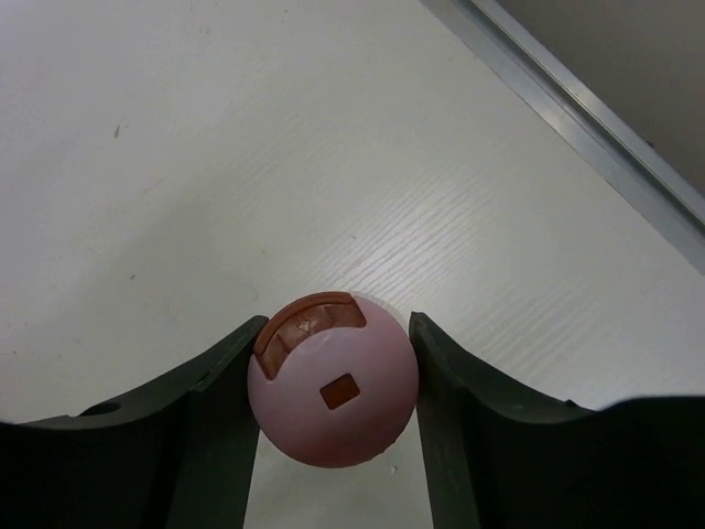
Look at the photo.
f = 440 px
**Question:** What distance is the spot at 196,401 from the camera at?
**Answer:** Seen from the camera, the spot at 196,401 lies at a depth of 79mm.

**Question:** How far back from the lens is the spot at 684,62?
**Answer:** From the viewpoint of this photo, the spot at 684,62 is 212mm away.

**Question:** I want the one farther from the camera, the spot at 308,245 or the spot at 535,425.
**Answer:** Between the spot at 308,245 and the spot at 535,425, the greater distance from the camera belongs to the spot at 308,245.

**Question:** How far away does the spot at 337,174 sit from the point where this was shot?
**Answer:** The spot at 337,174 has a depth from the camera of 240mm.

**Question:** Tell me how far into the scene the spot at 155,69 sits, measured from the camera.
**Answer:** The photo places the spot at 155,69 at a depth of 263mm.

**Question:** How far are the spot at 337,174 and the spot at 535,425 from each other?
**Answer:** The direct distance between the spot at 337,174 and the spot at 535,425 works out to 211mm.

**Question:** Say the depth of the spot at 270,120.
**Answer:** The distance from the camera to the spot at 270,120 comes out to 249mm.

